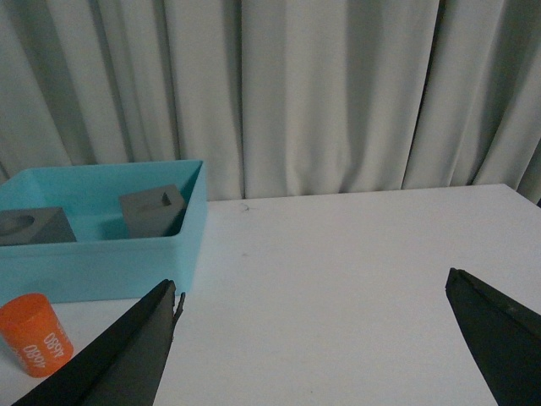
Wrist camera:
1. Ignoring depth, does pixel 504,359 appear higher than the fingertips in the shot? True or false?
false
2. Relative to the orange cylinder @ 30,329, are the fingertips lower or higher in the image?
higher
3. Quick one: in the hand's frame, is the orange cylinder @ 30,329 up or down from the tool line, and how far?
down by 20.0 cm
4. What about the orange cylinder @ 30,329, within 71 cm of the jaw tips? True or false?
true
